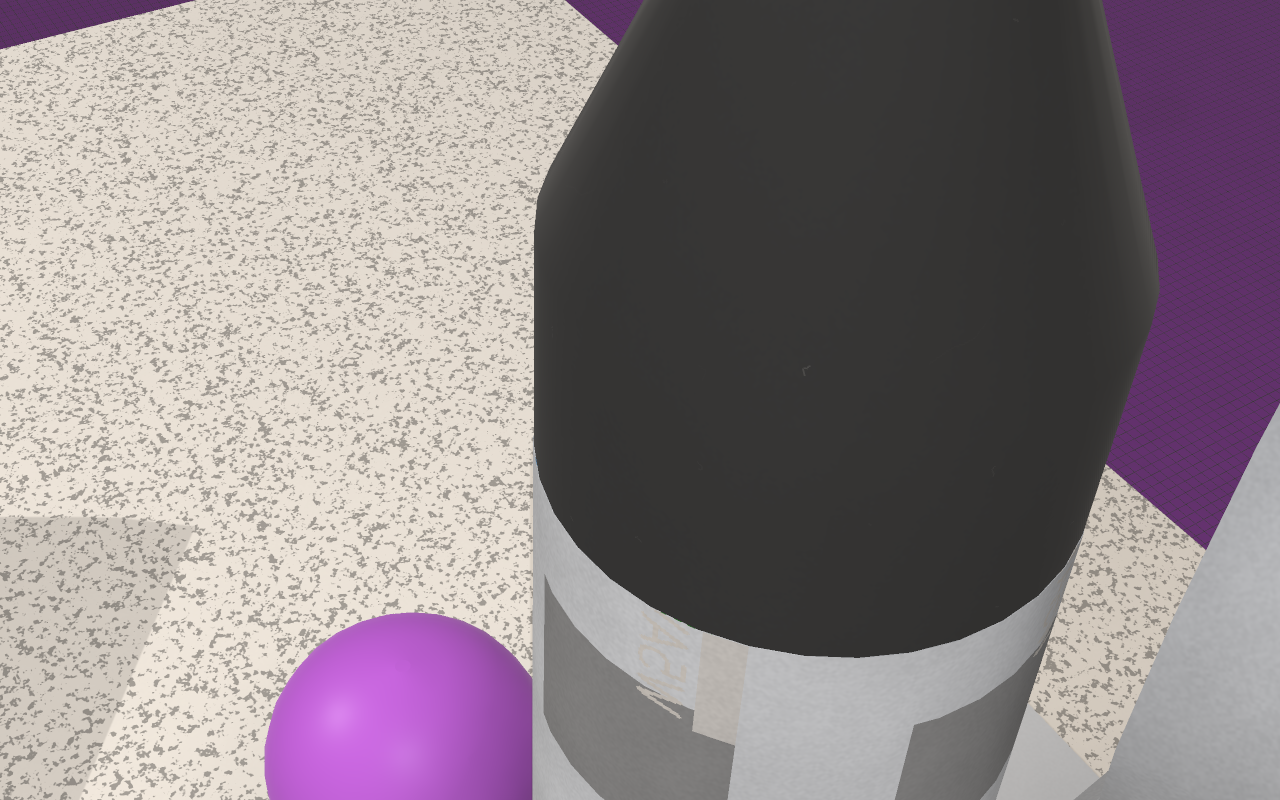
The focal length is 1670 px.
From where the picture was taken, the point at (611,398) is about 18.9 cm away.
The point at (991,210) is at a depth of 17.0 cm.
The distance from the point at (1140,675) to the point at (991,210) is 25.2 cm.
The point at (578,641) and the point at (715,100) differ in depth, and the closer of them is the point at (715,100).
In camera coordinates, the point at (1140,675) has a depth of 39.3 cm.
The distance from the camera to the point at (718,154) is 17.3 cm.
